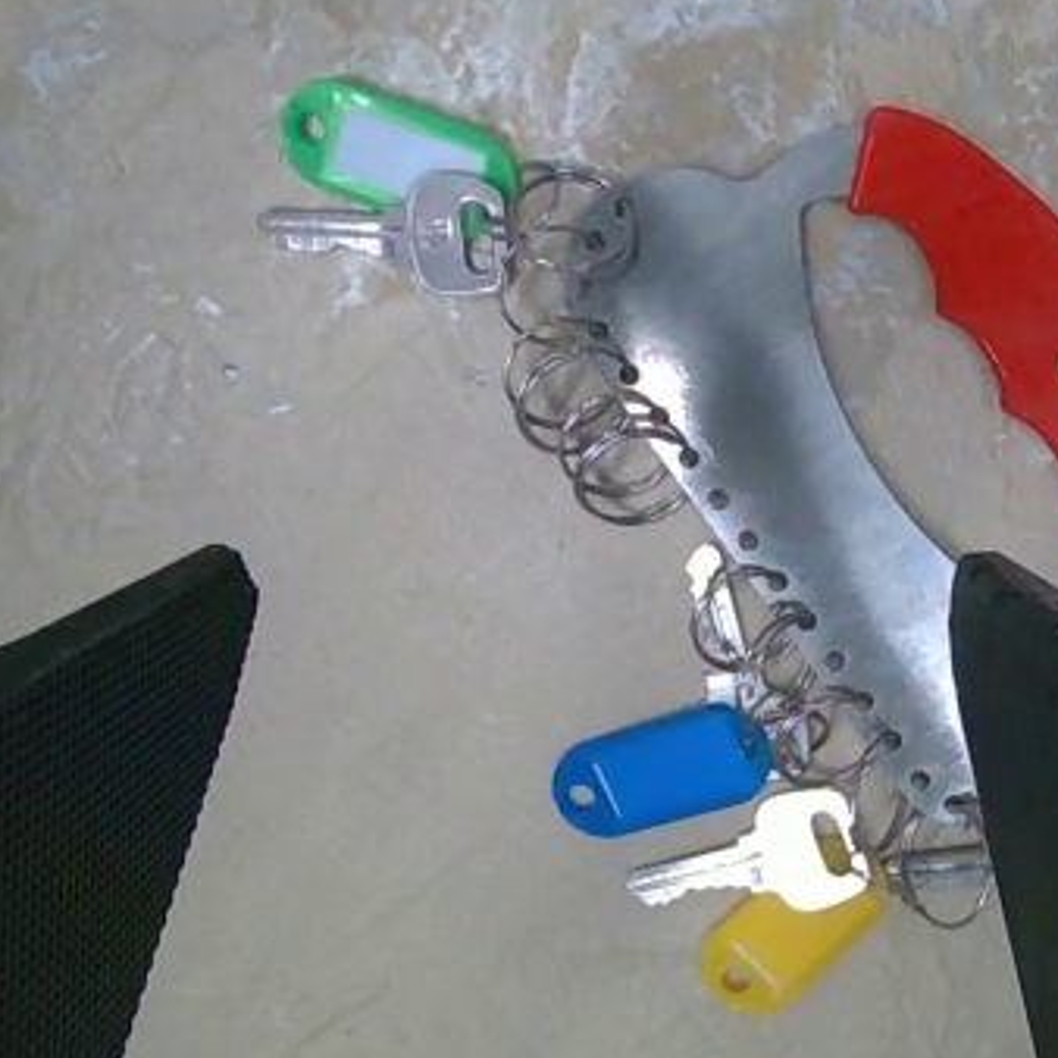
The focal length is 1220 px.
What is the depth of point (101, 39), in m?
0.244
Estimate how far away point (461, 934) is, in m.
0.275
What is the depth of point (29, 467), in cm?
26.7
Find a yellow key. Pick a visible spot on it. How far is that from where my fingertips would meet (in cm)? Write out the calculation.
Where the fingertips would meet: at (599, 578), depth ≈ 14.8 cm
Yellow key: at (765, 956), depth ≈ 26.2 cm
Forward = object depth - fingertip depth = 26.2 - 14.8 = 11.4 cm
Right of the fingertips ≈ 2.9 cm
Down from the fingertips ≈ 10.1 cm
Distance = sqrt(forward^2 + right^2 + down^2) = sqrt(11.4^2 + 2.9^2 + 10.1^2) = 15.5 cm
